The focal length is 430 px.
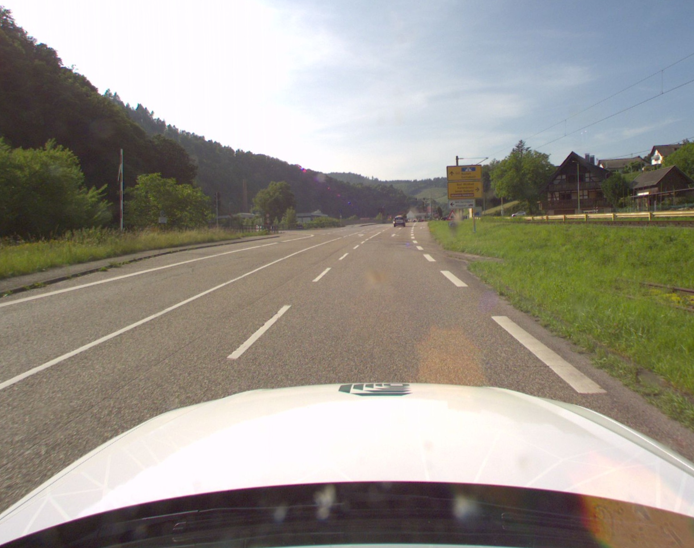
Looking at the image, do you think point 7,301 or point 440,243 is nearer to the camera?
point 7,301

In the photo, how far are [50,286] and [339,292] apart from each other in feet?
20.7

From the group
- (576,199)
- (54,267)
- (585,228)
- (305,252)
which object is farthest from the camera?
(576,199)

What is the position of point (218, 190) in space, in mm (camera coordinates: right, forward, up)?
(-9397, 32013, 6164)

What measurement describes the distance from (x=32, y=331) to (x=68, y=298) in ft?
8.48

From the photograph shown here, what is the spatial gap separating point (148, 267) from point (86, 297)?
13.7ft

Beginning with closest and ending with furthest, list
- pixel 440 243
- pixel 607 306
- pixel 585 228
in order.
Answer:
pixel 607 306 → pixel 585 228 → pixel 440 243

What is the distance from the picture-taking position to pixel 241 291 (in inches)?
353

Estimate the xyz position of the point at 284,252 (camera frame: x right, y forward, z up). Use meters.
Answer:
(-2.63, 18.56, 0.94)

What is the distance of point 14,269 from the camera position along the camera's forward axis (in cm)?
1188

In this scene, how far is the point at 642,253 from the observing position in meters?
11.5

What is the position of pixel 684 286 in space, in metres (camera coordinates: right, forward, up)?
(6.71, 8.34, -0.24)

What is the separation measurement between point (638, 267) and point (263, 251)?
14150mm

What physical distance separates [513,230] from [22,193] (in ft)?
94.7

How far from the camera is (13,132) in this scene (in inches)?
3151

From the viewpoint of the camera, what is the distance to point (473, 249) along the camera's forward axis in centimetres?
1861

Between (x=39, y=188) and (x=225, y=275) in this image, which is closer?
(x=225, y=275)

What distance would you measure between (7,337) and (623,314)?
765 centimetres

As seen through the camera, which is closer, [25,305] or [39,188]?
[25,305]

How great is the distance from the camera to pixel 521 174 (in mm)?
73541

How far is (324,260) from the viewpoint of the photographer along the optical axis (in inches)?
592

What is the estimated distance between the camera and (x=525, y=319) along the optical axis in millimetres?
6199

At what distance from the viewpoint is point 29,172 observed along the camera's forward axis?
25921mm
